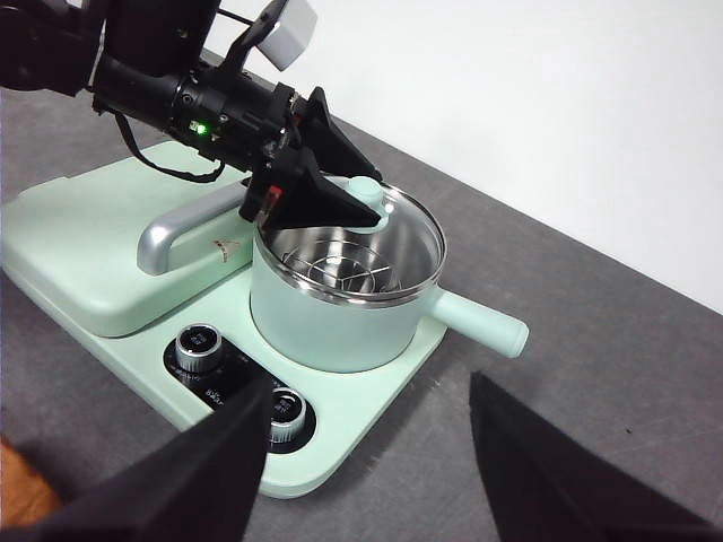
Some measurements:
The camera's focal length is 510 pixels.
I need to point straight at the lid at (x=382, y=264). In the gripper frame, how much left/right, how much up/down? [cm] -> 1.1 right; 9.4 down
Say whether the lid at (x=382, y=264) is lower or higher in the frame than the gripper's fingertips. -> higher
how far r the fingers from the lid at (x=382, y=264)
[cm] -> 34.7
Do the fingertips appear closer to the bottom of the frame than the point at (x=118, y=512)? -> no
